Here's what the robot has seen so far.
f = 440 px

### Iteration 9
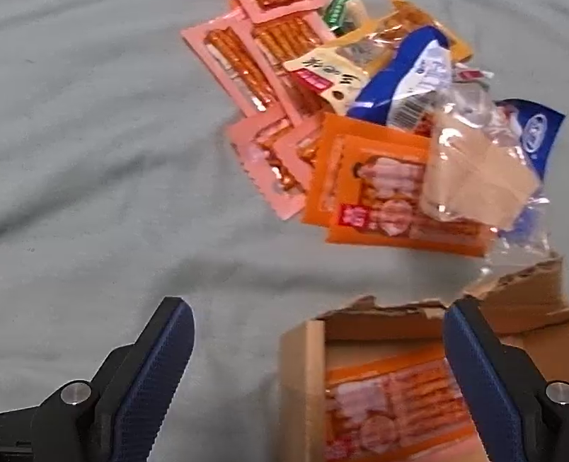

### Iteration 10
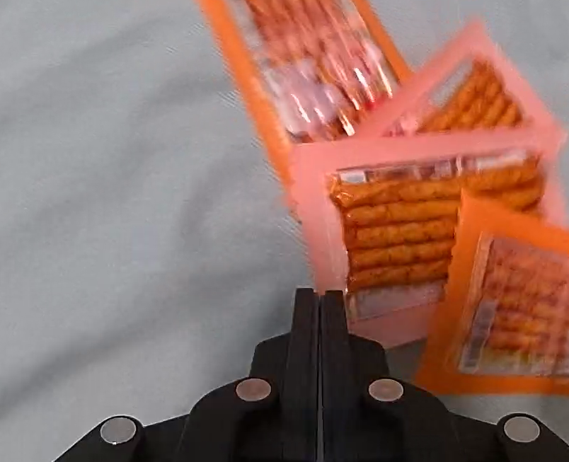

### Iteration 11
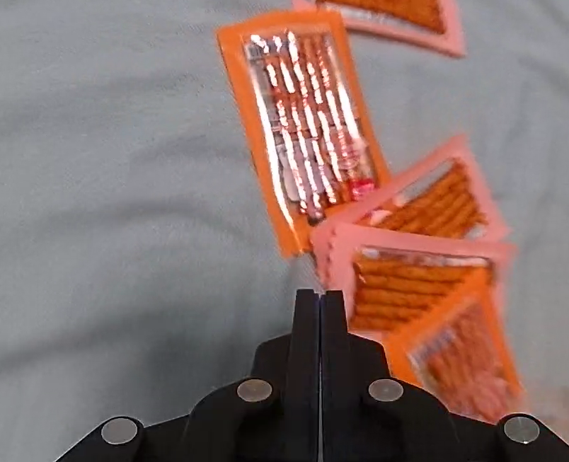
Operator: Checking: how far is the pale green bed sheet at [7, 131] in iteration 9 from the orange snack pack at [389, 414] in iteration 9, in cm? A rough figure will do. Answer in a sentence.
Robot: They're about 29 cm apart.
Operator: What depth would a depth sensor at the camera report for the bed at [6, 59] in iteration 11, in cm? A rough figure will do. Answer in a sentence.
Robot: The depth is 15 cm.
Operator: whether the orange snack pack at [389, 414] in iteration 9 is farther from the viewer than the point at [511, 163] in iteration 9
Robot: yes
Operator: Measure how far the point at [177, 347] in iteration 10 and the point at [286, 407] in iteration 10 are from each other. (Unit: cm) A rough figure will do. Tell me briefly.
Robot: About 7 cm, straight-line.
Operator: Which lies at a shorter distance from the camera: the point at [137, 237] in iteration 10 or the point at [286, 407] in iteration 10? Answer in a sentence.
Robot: It's the point at [286, 407] in iteration 10.
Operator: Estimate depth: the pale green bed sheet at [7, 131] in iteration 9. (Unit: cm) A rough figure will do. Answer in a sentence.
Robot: I'd estimate 24 cm.
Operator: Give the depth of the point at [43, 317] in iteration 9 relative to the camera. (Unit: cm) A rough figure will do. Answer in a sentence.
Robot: That's 21 cm.
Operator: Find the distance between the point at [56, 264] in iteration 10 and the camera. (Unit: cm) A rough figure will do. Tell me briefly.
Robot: Depth: 14 cm.
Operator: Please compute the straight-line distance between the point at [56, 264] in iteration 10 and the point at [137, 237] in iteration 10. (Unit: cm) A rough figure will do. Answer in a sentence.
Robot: That's roughly 3 cm.
